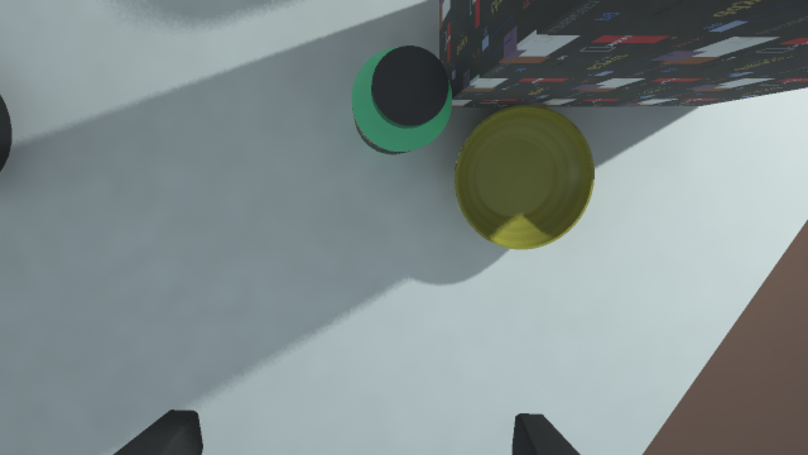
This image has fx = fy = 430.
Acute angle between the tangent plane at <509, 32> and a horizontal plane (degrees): 90
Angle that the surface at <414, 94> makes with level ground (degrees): 0
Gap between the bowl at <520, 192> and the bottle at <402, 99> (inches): 1
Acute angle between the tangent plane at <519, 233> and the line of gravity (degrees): 49
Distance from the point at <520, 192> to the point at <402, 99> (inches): 6
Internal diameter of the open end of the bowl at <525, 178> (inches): 3
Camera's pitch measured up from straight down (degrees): 10
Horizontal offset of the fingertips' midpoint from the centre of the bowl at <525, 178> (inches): 5
